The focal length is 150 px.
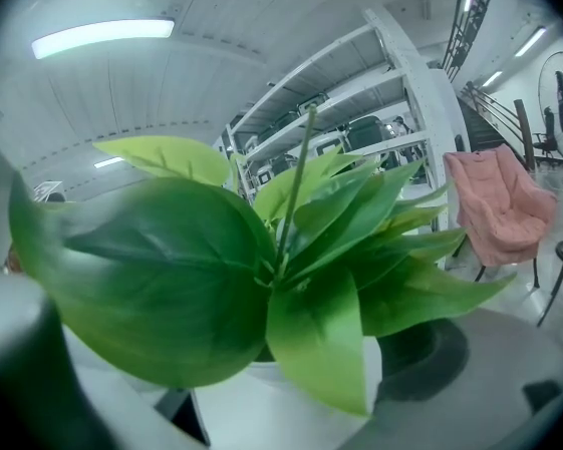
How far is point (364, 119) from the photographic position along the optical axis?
873mm

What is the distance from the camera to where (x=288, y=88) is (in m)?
1.113

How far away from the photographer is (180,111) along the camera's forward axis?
197.9 centimetres

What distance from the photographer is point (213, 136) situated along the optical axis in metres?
3.190

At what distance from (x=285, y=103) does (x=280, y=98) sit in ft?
0.457

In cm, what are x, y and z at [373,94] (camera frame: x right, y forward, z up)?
(68.8, 78.6, 96.3)

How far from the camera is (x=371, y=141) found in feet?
2.954

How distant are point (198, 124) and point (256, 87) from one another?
1518mm

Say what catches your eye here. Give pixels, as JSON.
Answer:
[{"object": "white pot", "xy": [276, 415]}, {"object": "pink chair", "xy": [501, 208]}]

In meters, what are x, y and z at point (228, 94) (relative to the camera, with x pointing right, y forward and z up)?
(-0.936, 2.019, 2.250)

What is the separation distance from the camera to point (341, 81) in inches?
43.61

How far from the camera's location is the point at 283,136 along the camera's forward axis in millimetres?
1331

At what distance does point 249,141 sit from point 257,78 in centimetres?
127.8

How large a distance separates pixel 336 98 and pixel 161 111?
277.1 centimetres

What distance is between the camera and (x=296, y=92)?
3.978 feet
